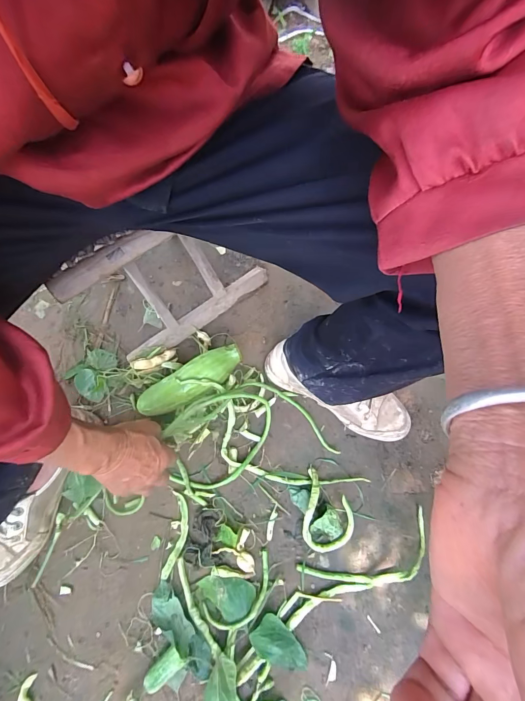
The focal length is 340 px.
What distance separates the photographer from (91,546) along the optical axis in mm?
481

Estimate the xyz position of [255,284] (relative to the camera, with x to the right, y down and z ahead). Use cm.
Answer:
(-1.3, -12.3, 63.7)

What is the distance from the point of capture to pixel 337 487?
0.520 meters

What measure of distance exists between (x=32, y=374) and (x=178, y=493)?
301 millimetres

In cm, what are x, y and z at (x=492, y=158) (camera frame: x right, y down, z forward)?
(9.2, -7.7, 13.7)

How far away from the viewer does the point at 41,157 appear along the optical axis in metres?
0.212

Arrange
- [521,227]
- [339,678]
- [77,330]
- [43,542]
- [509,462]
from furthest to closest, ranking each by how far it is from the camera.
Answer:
[77,330] → [43,542] → [339,678] → [521,227] → [509,462]

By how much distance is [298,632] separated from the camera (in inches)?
17.33

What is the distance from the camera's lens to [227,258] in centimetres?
67.2

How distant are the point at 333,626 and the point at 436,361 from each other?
0.378m

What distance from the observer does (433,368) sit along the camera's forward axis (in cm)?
32.0

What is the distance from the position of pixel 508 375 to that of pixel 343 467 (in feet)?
1.497

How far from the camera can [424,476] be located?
527 millimetres

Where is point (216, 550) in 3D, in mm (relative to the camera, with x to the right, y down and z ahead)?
(-64, 276, 475)

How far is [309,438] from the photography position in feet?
1.794

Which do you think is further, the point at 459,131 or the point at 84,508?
the point at 84,508

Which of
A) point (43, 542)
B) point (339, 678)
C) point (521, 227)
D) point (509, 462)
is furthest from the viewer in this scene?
point (43, 542)

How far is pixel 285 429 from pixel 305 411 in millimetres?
43

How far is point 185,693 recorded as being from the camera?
16.64 inches

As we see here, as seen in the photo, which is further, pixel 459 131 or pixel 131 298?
pixel 131 298

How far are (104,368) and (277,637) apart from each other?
45.1 cm

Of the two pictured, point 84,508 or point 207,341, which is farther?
point 207,341

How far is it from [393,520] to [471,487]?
46.4 cm
